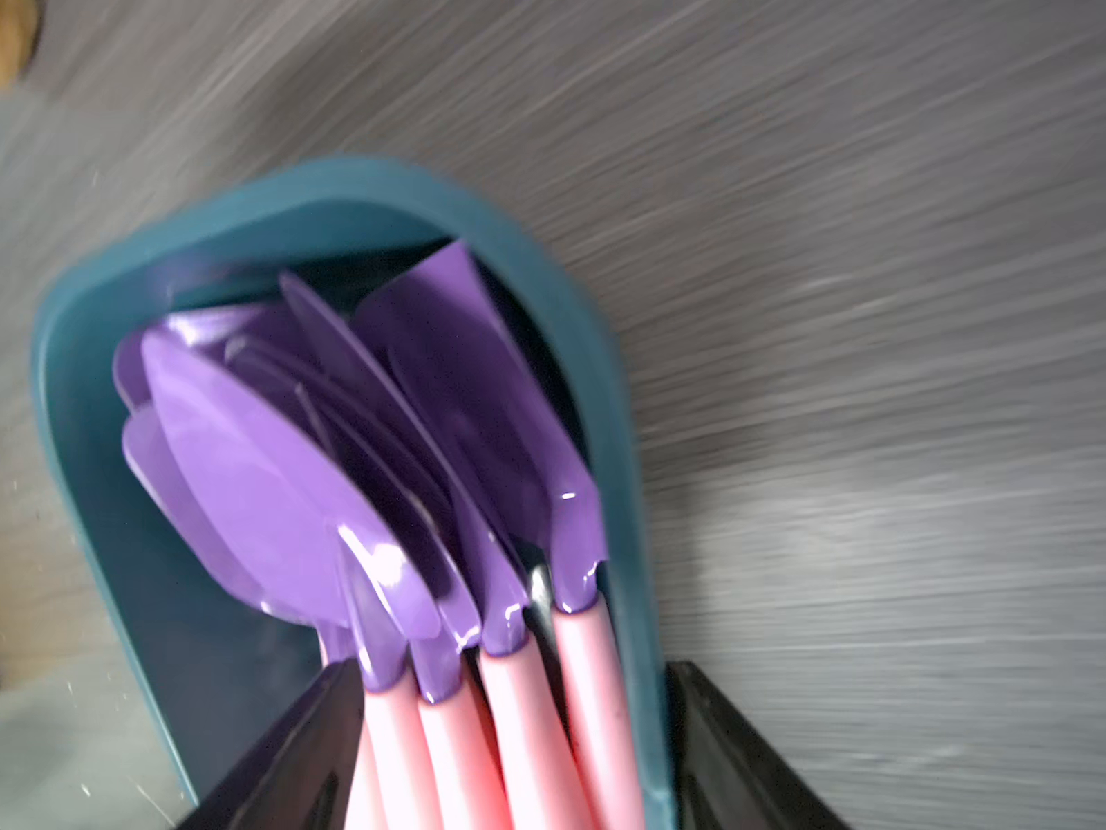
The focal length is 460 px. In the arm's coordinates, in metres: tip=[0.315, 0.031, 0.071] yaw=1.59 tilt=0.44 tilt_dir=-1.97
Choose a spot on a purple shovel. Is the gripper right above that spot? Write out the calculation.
Purple shovel: at (429, 321)
Where the gripper would land: (553, 620)
Error right in the picture ≈ -0.033 m
Error up in the picture ≈ 0.065 m
Picture right, in the arm's axes = (cos(yaw), sin(yaw)) = (cos(1.59), sin(1.59)) = (-0.019, 1.000)
Picture up, in the arm's axes = (-sin(yaw), cos(yaw)) = (-1.000, -0.019)
Move = error right × picture right + error up × picture up = -0.033 × (-0.019, 1.000) + 0.065 × (-1.000, -0.019) = (-0.064, -0.034) m
New position = tip + move = (0.315, 0.031) + (-0.064, -0.034) = (0.251, -0.003) m
Length of the move = √((-0.064)² + (-0.034)²) = 0.072 m
Lined up (within 0.02 m)? 0.072 ≥ 0.02, so no
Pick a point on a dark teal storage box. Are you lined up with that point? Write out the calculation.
Dark teal storage box: at (194, 647)
Where the gripper would land: (553, 620)
Error right in the picture ≈ -0.116 m
Error up in the picture ≈ -0.035 m
Picture right, in the arm's axes = (cos(yaw), sin(yaw)) = (cos(1.59), sin(1.59)) = (-0.019, 1.000)
Picture up, in the arm's axes = (-sin(yaw), cos(yaw)) = (-1.000, -0.019)
Move = error right × picture right + error up × picture up = -0.116 × (-0.019, 1.000) + (-0.035) × (-1.000, -0.019) = (0.037, -0.115) m
New position = tip + move = (0.315, 0.031) + (0.037, -0.115) = (0.352, -0.084) m
Length of the move = √(0.037² + (-0.115)²) = 0.121 m
Lined up (within 0.02 m)? 0.121 ≥ 0.02, so no
